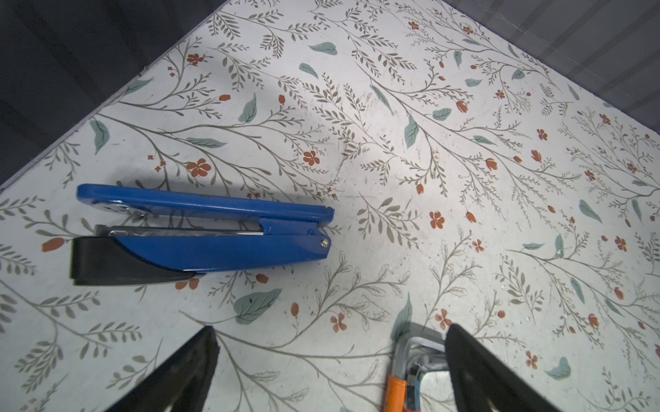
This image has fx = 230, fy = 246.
Q: In the frame, which way do you look from the orange-handled hex key located at column 394, row 392 to find the blue stapler located at column 214, row 242: down or up?
A: up
Q: Based on the image, should the gripper go right or left to steer clear of the orange-handled hex key located at column 394, row 392?
A: left
Q: Is the gripper on the left-hand side of the blue stapler located at column 214, row 242? (yes/no)
A: no
